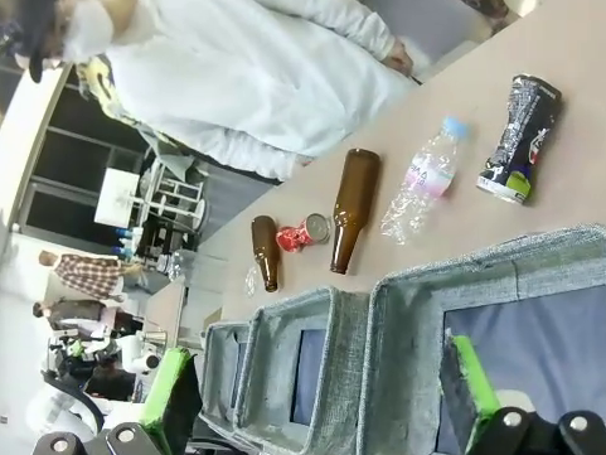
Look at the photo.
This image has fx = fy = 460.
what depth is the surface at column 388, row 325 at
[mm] 496 millimetres
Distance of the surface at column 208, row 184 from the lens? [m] 5.570 metres
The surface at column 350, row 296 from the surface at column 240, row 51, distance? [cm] 63.5 centimetres
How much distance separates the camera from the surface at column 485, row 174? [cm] 43.4 centimetres
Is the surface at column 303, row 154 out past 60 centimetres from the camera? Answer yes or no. yes
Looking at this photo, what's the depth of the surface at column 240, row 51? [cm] 94.4 centimetres
